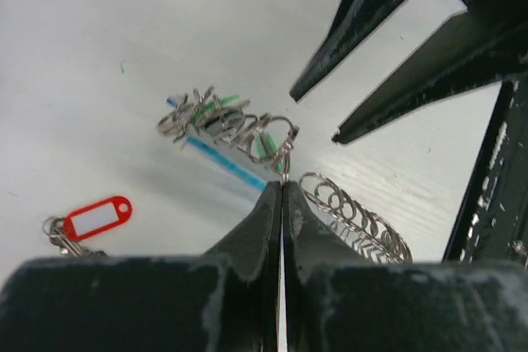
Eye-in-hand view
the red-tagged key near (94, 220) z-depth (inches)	11
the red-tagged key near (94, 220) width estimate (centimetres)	2
